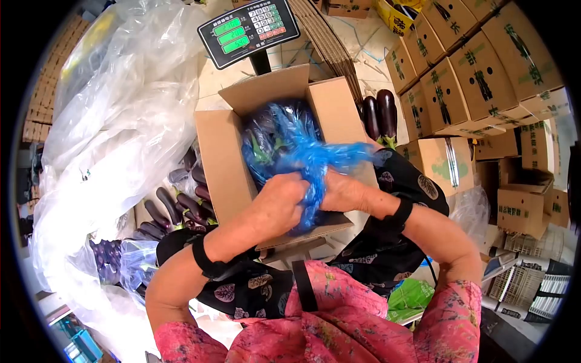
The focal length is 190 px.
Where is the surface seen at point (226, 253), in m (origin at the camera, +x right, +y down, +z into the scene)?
(-0.089, 0.082, 0.210)

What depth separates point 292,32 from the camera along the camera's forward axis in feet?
1.178

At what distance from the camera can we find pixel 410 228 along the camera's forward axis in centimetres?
23.0

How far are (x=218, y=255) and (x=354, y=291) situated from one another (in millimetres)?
312

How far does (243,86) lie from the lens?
0.993 ft

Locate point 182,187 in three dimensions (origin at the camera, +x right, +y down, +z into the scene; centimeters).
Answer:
(-48.3, -0.1, 66.8)

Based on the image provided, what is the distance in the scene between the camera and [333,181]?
264mm

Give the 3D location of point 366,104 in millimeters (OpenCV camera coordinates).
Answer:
(258, -316, 629)

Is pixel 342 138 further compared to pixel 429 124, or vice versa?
pixel 429 124

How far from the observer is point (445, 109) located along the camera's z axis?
1.312 ft

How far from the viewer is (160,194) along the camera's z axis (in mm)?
663

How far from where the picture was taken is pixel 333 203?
0.864 ft

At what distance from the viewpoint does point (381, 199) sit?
0.242 meters

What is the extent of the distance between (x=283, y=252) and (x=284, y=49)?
2.808 ft

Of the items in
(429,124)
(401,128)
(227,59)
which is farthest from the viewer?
(401,128)

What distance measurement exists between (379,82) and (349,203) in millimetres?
689

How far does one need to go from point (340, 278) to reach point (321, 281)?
45 millimetres

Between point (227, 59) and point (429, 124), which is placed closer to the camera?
point (227, 59)

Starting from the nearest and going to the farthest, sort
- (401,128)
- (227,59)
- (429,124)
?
(227,59) < (429,124) < (401,128)

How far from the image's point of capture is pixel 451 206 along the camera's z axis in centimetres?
66.6

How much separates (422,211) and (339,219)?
166mm

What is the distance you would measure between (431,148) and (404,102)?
27.5cm
